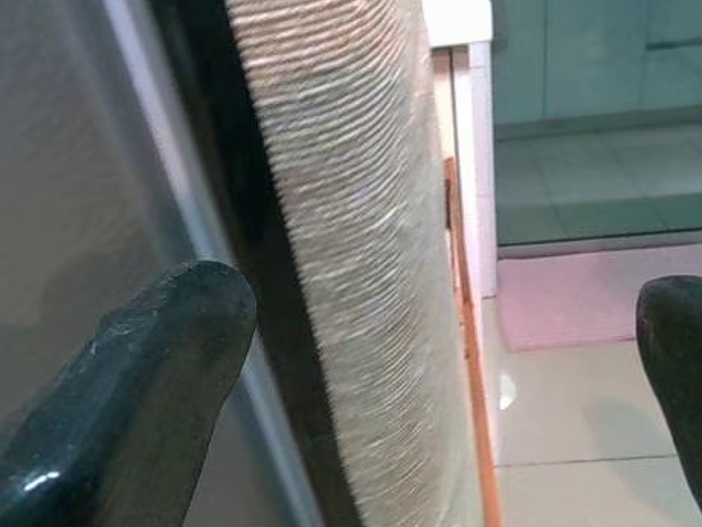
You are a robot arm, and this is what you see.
What's the camera depth reading for the surface at (476, 11) in mm? 589 millimeters
The surface at (142, 318) closer than 54 millimeters to the lens? Return a boolean. false
The surface at (214, 269) — depth in mm? 100 millimeters
whats closer to the camera the surface at (286, 281) or the surface at (206, 37) the surface at (206, 37)
Range to the surface at (403, 158) in mm? 130 millimeters
I need to know: is the surface at (392, 92) over 57 millimeters from the camera? Return a boolean. true
